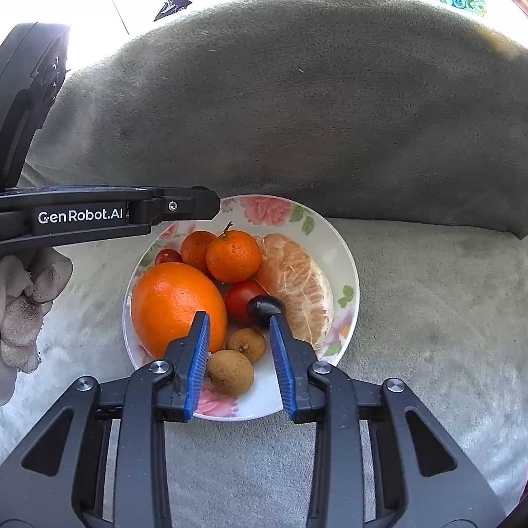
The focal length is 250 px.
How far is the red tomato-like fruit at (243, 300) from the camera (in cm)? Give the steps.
Real span ≈ 3.3 cm
Edge pixels: (234, 322), (253, 279)
Apparent span = √((253 − 234)² + (322 − 279)²) = 47 px
Depth = focal length × real span ÷ apparent span = 250 × 3.3 ÷ 47 = 17.6 cm
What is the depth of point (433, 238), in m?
0.173
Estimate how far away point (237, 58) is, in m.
0.117
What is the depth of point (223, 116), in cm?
15.9
